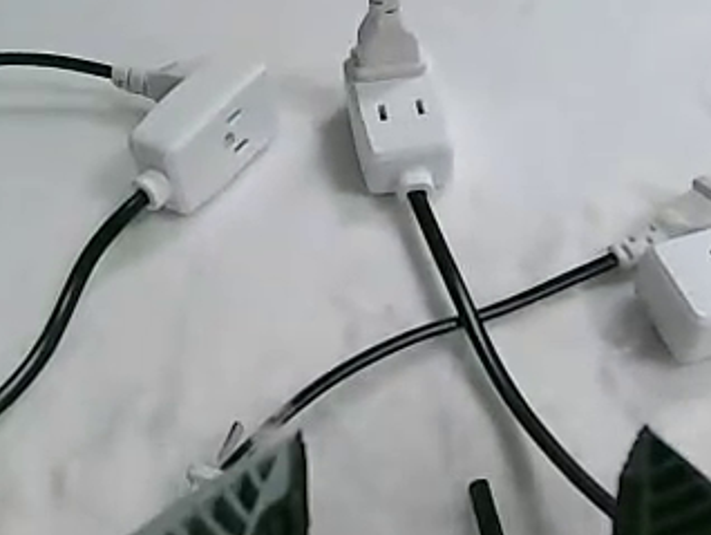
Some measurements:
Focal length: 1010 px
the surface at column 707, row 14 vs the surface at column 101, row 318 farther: The surface at column 707, row 14.
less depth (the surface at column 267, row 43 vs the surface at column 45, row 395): The surface at column 45, row 395.
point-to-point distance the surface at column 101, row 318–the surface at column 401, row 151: 0.10 meters.
